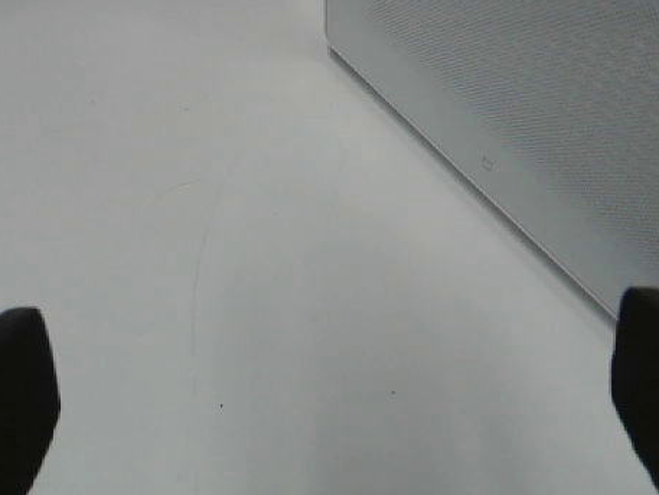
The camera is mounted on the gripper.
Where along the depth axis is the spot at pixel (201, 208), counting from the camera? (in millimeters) Approximately 462 millimeters.
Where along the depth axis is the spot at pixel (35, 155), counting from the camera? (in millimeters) Approximately 488 millimeters.
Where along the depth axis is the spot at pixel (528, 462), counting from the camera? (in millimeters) Approximately 370 millimeters.
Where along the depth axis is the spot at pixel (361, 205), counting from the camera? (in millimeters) Approximately 463 millimeters.
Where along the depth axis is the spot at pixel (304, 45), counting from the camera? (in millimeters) Approximately 555 millimeters.
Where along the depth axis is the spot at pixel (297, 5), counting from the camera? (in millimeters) Approximately 584 millimeters.
